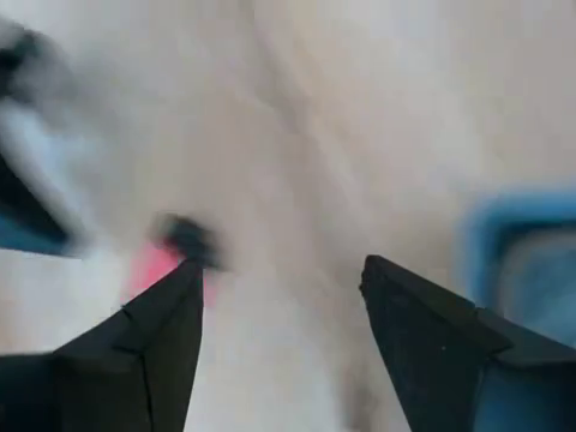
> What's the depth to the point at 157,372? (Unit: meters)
0.065 meters
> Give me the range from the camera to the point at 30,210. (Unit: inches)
6.4 inches
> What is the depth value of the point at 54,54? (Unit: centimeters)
22.9 centimeters
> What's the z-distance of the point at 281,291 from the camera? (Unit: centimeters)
16.6 centimeters
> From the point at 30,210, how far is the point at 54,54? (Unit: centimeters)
12.3 centimeters
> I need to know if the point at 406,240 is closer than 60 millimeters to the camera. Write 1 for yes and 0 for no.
0
